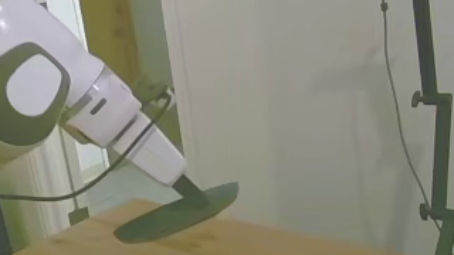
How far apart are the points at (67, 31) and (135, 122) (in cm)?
12.4
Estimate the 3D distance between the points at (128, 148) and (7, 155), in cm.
11.7
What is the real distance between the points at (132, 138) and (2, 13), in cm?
17.7
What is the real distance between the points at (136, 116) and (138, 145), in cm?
3.1
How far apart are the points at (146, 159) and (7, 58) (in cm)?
16.8
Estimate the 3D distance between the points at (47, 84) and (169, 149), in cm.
14.0
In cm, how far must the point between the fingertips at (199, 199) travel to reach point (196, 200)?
1.1
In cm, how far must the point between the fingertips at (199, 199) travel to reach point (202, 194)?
1.2
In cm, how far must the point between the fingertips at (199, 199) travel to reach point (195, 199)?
1.4
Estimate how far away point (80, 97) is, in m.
0.600
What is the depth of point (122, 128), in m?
0.576
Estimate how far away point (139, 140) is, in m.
0.578
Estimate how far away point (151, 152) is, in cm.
58.2
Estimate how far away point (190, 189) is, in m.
0.707
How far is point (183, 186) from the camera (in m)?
0.700
